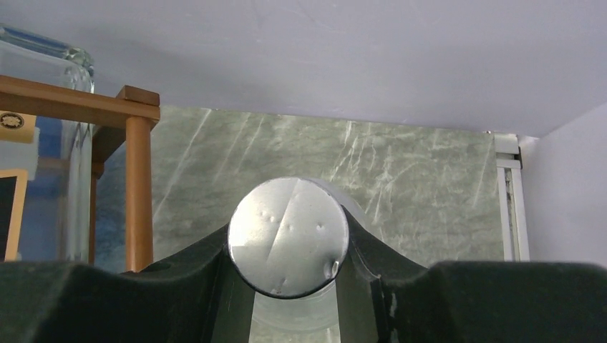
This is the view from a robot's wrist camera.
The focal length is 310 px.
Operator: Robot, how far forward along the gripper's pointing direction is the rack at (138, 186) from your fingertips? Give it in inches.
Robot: 0.8
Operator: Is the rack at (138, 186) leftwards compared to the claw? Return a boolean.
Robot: True
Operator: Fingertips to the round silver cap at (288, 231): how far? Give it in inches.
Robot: 2.6
